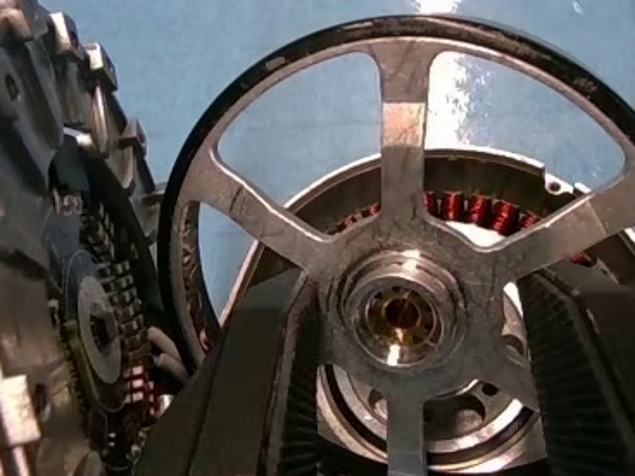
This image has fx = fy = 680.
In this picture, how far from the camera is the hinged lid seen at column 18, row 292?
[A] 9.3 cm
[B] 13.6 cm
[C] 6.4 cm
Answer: [A]
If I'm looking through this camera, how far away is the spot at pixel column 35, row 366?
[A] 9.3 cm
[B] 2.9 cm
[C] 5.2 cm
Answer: [A]
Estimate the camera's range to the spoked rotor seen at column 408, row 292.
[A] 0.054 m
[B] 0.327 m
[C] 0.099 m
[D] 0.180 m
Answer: [C]
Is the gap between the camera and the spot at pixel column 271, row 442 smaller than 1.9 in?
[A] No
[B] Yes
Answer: [A]
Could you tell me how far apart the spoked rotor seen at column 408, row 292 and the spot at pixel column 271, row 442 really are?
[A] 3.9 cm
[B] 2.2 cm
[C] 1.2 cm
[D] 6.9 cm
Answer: [A]
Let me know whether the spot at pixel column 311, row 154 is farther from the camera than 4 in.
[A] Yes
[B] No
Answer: [A]
